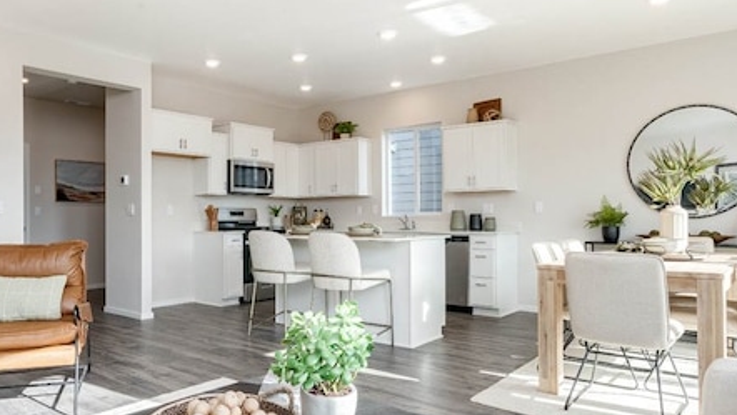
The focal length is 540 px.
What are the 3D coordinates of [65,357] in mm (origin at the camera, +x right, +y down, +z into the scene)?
(-1591, 789, 2629)

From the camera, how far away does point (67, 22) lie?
4.24m

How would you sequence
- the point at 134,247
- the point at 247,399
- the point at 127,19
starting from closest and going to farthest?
the point at 247,399, the point at 127,19, the point at 134,247

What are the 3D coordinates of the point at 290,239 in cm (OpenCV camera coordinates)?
(-73, 29, 490)

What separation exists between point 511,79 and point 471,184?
124 centimetres

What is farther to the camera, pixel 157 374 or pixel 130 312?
pixel 130 312

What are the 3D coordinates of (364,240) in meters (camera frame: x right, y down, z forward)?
(-0.05, 0.27, 4.30)

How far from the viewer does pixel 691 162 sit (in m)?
3.80

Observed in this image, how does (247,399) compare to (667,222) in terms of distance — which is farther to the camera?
(667,222)

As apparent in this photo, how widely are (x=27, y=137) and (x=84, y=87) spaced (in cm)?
125

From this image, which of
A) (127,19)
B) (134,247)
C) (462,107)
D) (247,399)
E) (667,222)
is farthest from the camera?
(462,107)

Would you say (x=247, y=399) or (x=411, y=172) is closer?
(x=247, y=399)

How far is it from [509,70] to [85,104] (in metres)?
5.58

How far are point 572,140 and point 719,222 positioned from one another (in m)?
1.48

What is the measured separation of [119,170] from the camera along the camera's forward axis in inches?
217

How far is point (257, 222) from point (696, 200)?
15.7 ft

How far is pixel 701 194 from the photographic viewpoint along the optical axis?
16.8 ft

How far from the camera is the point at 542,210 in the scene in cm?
607

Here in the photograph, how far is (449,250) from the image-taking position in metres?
6.19

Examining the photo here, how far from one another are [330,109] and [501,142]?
104 inches

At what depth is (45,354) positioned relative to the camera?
8.44 ft

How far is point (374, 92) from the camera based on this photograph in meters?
7.17

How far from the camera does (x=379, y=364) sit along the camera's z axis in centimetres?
379
